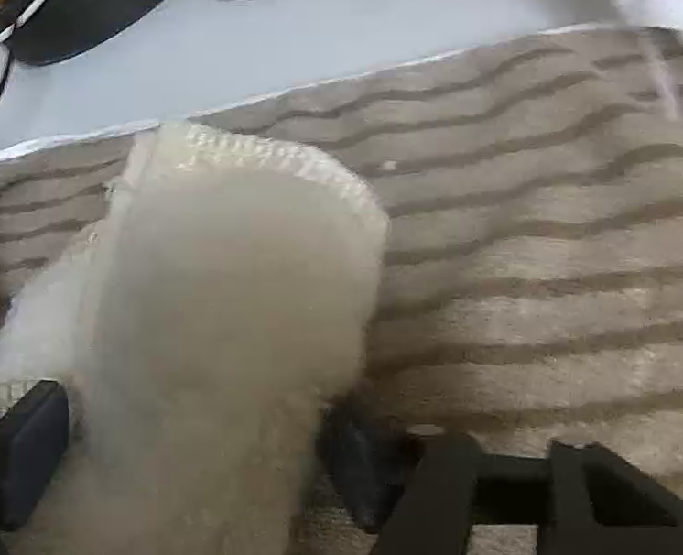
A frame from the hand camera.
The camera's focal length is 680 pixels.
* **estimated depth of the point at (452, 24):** 249 mm
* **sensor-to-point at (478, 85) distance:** 219 mm
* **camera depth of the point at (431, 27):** 252 mm
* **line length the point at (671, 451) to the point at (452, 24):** 179 mm
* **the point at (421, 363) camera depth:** 167 mm
